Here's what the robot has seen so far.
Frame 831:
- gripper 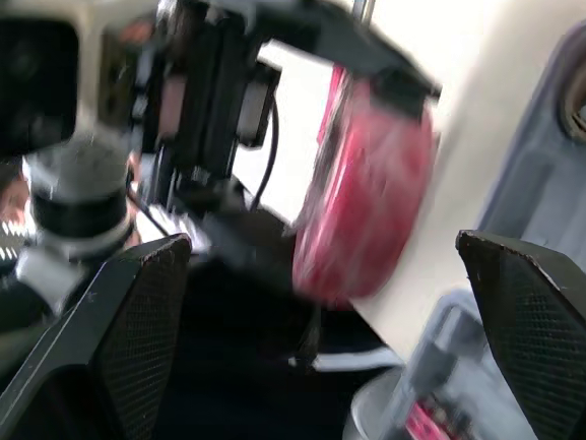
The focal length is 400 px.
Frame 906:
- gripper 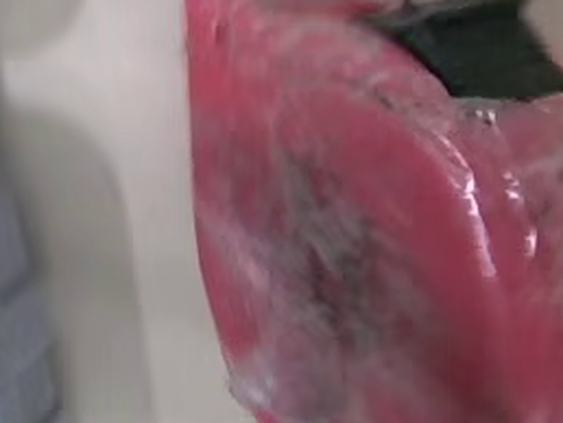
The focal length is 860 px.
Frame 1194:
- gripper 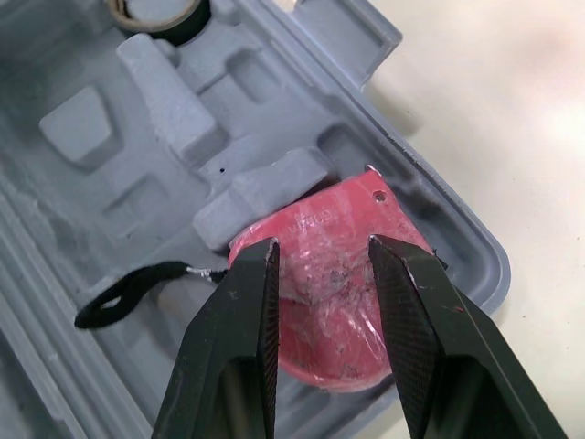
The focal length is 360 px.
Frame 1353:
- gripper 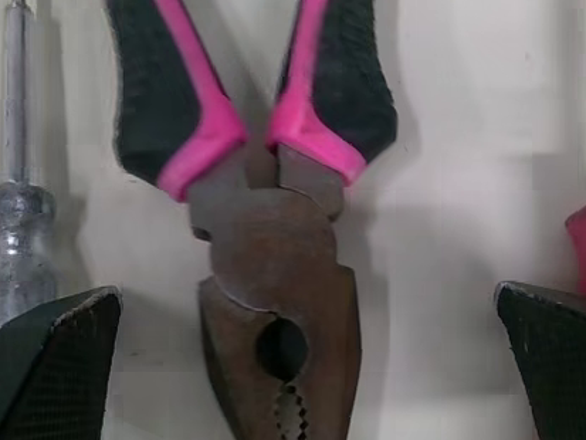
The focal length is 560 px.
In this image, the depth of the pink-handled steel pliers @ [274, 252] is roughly 3.4 inches.
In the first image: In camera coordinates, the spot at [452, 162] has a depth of 9.1 inches.
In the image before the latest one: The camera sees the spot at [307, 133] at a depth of 4.9 inches.
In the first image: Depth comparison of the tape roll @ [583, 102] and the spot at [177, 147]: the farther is the tape roll @ [583, 102].
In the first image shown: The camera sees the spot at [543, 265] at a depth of 2.8 inches.
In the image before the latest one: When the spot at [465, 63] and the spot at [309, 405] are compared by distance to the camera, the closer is the spot at [309, 405].
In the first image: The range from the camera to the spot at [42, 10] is 4.4 inches.
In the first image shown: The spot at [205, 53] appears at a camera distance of 5.1 inches.
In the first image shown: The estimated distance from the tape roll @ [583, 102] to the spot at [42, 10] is 8.0 inches.
